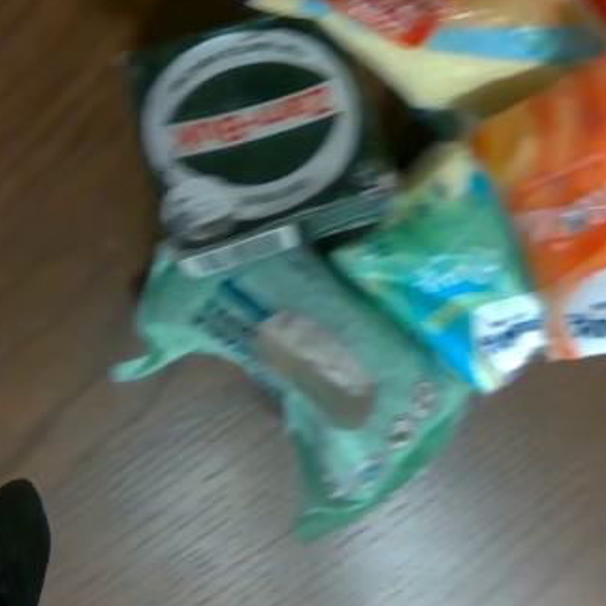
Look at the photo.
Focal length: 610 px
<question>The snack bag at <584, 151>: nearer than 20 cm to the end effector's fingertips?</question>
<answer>Yes.</answer>
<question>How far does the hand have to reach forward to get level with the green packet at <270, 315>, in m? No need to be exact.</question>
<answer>The green packet at <270, 315>: 0.09 m.</answer>
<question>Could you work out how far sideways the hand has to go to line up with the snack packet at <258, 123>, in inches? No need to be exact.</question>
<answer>1 in left, approximately.</answer>
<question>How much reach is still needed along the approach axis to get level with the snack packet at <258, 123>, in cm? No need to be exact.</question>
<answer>Around 10 cm to go.</answer>
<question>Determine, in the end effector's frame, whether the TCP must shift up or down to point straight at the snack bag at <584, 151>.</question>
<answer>Move the gripper up.</answer>
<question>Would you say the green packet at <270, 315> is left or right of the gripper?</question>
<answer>Left, judging by the image.</answer>
